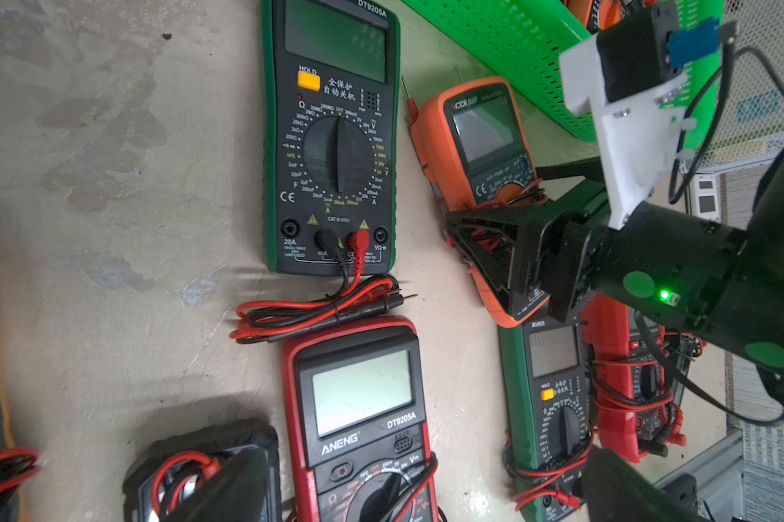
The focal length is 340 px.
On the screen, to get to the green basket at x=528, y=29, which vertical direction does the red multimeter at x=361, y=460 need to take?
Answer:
Up.
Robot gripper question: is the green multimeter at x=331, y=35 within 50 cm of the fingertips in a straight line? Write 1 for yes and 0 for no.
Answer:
1
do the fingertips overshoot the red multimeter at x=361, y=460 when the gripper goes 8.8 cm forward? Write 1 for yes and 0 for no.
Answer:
1
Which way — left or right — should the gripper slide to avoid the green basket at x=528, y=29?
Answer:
Left.
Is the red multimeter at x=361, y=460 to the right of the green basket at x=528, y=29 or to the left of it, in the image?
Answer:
Left.
